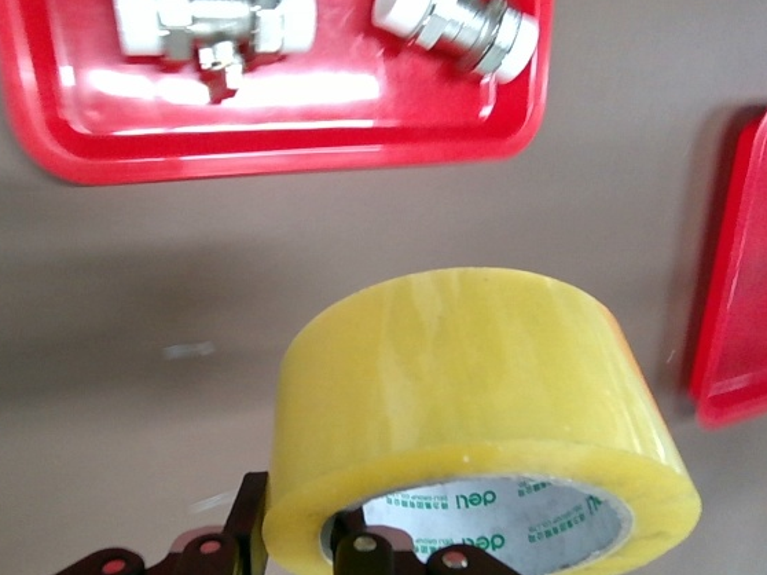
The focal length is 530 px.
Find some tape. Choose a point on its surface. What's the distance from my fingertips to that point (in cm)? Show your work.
Where the fingertips would meet: at (302, 503), depth ≈ 16.4 cm
Tape: at (473, 406), depth ≈ 10.4 cm
Forward = object depth - fingertip depth = 10.4 - 16.4 = -6.0 cm
Right of the fingertips ≈ 3.7 cm
Down from the fingertips ≈ -4.2 cm
Distance = sqrt(forward^2 + right^2 + down^2) = sqrt((-6.0)^2 + 3.7^2 + (-4.2)^2) = 8.2 cm
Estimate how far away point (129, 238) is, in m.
0.333
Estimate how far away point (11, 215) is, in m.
0.307
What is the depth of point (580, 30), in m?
0.403
